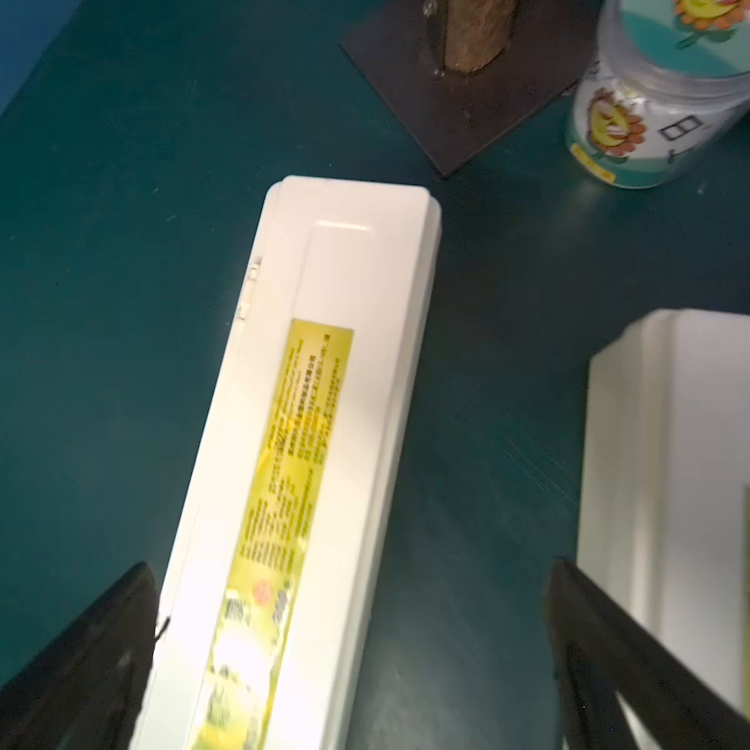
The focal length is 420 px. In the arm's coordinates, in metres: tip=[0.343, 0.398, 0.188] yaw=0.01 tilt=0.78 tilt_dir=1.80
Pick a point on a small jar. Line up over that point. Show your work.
Small jar: pixel (649, 129)
Where the gripper would land: (401, 533)
Offset right in the picture ≈ 0.140 m
Offset up in the picture ≈ 0.190 m
Picture right, in the arm's axes = (cos(yaw), sin(yaw)) = (cos(0.01), sin(0.01)) = (1.000, 0.010)
Picture up, in the arm's axes = (-sin(yaw), cos(yaw)) = (-0.010, 1.000)
Move = offset right × picture right + offset up × picture up = 0.140 × (1.000, 0.010) + 0.190 × (-0.010, 1.000) = (0.138, 0.191) m
Target = tip + move = (0.343, 0.398) + (0.138, 0.191) = (0.481, 0.589) m
Length of the move = √(0.138² + 0.191²) = 0.236 m
Lined up before the move (within 0.02 m)? 0.236 ≥ 0.02, so no
